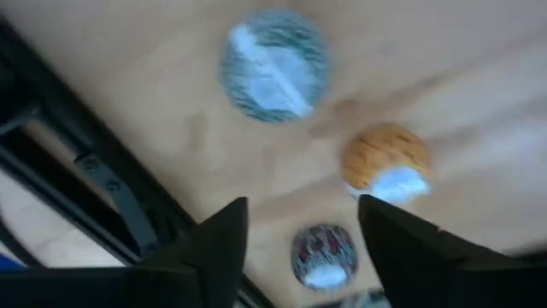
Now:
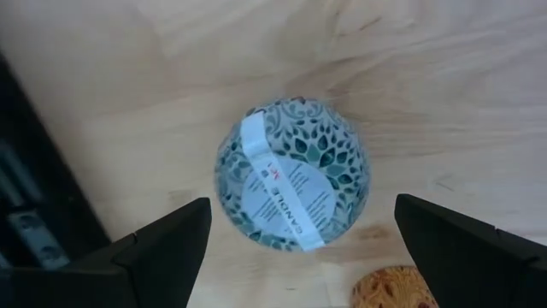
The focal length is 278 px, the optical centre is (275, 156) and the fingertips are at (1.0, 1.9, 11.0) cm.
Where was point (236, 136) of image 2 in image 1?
[229, 43]
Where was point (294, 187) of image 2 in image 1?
[281, 68]
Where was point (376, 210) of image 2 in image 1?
[341, 86]
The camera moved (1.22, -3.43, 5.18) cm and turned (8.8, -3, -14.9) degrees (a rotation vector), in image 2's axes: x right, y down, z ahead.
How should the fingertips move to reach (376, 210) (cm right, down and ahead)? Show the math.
Same point in image 1: (341, 86)
Lens distortion: small
With the camera's turn undone = (341, 86) rotated by (-8.8, 3, 14.9) degrees = (365, 150)
Shift in y = 150 - 210 = -60 px
Pixels from centre = 150 - 156 = -6 px
Depth = (focal length * move down - pixels from centre * move ahead) / shift = (278 * (-3.43) - (-6) * 5.18) / (-60) = (-953.54 - (-31.08)) / (-60) = -922.46 / (-60) = 15.4 cm
Right of the camera = (x - centre x) * depth / focal length = (376 - 275) * 15.4 / 278 = 5.6 cm
Down from the camera = (y - centre y) * depth / focal length = (210 - 156) * 15.4 / 278 = 3.0 cm
From the fingertips = (right, down, depth) - fingertips = (5.6, 3.0, 15.4) - (1.0, 1.9, 11.0) = (4.6, 1.1, 4.4) cm
Between the fingers? no
